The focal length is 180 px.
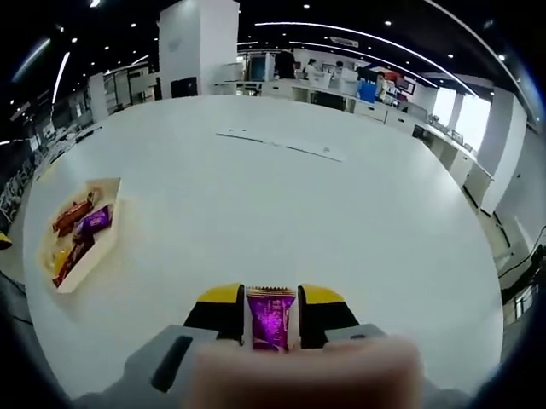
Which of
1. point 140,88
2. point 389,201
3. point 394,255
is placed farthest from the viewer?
point 140,88

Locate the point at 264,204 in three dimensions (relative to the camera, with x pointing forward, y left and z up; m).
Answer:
(0.221, 0.009, 0.003)

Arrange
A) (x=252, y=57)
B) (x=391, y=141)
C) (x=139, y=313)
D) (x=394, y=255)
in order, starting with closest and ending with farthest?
(x=139, y=313), (x=394, y=255), (x=391, y=141), (x=252, y=57)

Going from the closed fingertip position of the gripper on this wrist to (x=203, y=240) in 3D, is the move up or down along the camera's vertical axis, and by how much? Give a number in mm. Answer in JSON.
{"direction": "up", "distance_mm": 20}

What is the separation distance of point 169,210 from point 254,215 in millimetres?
110

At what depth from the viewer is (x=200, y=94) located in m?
2.25

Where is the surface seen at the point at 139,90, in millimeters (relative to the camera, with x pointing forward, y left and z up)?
(4715, 5382, 4774)

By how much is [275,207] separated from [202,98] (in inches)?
39.57

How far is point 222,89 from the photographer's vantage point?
8.450ft

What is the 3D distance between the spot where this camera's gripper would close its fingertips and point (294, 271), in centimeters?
3.2

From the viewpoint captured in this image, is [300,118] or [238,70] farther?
[238,70]

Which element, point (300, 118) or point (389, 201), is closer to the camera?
point (389, 201)

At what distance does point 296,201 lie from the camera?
0.23 meters

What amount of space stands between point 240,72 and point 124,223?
2.73 metres

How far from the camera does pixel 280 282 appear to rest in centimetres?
14.9

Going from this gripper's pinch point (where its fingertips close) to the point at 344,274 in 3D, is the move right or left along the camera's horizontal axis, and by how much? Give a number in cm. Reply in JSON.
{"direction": "right", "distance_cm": 5.9}

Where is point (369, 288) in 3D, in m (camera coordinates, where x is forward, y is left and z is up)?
(0.143, -0.095, -0.079)

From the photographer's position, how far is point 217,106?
25.90 inches

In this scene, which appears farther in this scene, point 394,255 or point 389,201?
point 389,201

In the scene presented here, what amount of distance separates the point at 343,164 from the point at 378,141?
27.8 centimetres

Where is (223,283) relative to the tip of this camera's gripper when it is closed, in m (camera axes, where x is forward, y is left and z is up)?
(0.017, 0.053, -0.012)

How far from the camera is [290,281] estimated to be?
15.0cm

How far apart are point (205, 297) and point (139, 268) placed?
0.382ft

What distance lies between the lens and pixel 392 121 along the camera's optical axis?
1566 mm

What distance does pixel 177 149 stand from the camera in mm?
334

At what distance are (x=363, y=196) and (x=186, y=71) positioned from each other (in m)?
3.15

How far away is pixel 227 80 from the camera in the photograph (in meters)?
2.11
